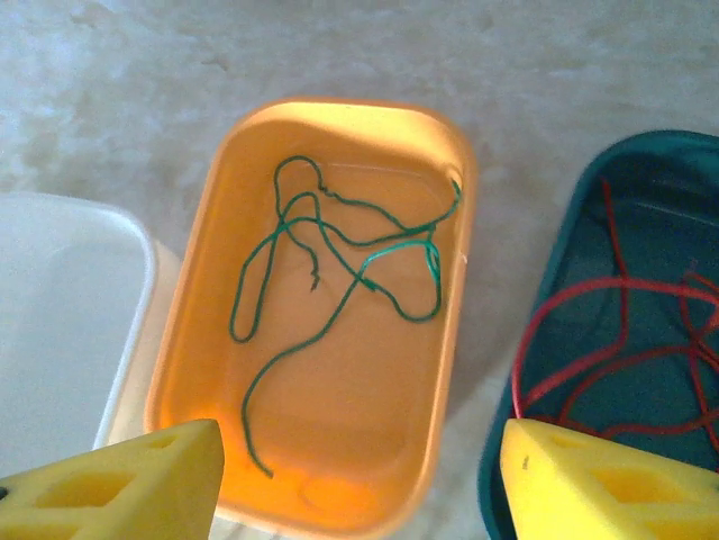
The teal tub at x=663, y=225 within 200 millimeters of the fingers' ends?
No.

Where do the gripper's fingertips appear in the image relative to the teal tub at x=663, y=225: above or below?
Below.

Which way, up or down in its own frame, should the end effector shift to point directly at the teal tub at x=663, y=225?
down

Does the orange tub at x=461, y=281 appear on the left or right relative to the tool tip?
right

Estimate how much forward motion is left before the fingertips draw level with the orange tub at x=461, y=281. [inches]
5.5

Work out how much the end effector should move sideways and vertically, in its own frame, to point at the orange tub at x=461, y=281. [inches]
right: 2.1, down: 1.3

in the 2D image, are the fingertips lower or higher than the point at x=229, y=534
Higher.

